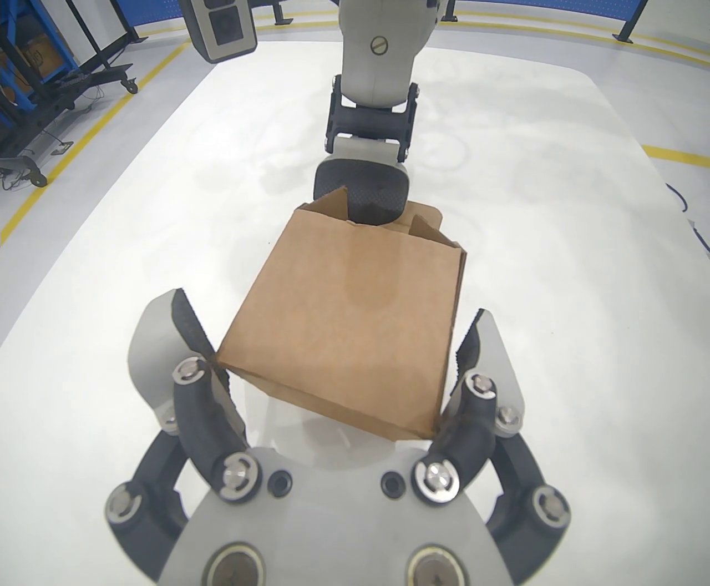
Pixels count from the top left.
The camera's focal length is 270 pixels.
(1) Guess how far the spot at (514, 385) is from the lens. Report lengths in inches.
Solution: 3.4
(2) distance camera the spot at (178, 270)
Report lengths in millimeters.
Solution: 212
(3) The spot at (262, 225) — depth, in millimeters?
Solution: 232
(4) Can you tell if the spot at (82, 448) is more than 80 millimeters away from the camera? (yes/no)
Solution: Yes
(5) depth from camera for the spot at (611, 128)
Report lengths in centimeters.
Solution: 30.0
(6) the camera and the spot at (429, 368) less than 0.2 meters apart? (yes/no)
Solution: Yes
